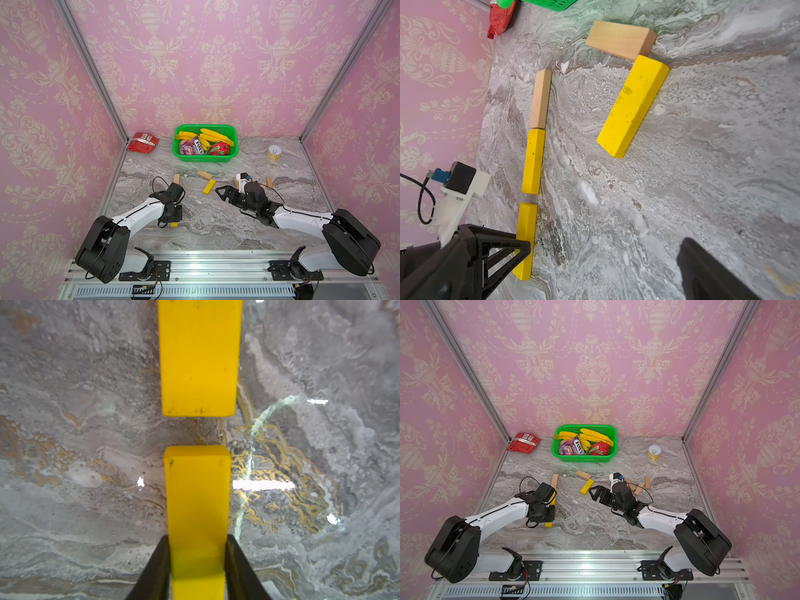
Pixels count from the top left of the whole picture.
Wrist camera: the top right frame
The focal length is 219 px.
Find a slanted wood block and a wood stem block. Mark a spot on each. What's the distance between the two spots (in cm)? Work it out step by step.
Slanted wood block: pixel (620, 39), depth ≈ 23.1 cm
Wood stem block: pixel (541, 98), depth ≈ 34.4 cm
Difference across the image ≈ 10.8 cm
Depth difference = 34.4 − 23.1 = 11.3 cm
Total distance = √(difference across the image² + depth difference²) = √(10.8² + 11.3²) = 15.6 cm
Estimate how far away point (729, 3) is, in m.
0.166
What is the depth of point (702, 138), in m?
0.164
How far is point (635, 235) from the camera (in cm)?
19.3
